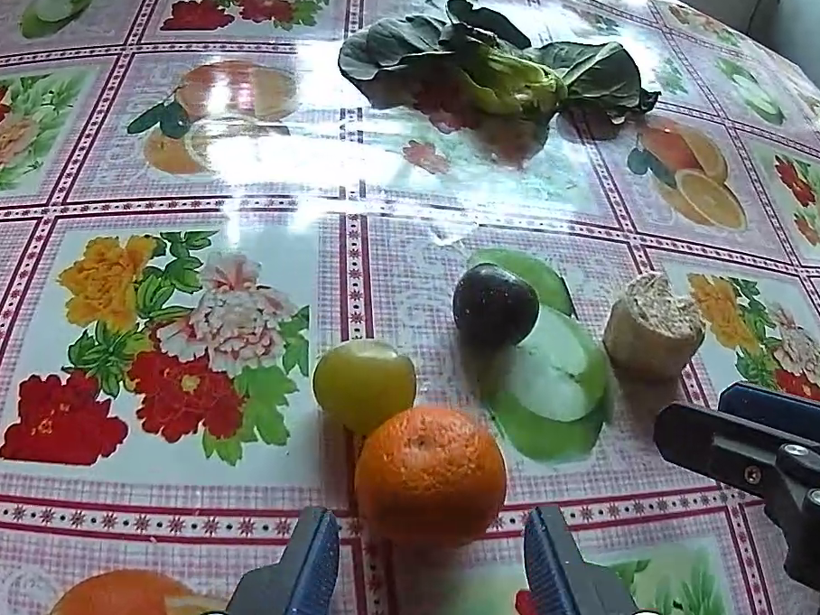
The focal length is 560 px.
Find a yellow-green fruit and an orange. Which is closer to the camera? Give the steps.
Yellow-green fruit: at (364, 381), depth ≈ 14.2 cm
Orange: at (429, 470), depth ≈ 12.2 cm
Compare the depths: 12.2 < 14.2
Answer: orange
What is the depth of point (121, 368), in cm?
15.0
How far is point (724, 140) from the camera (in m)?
0.302
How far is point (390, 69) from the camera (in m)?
0.243
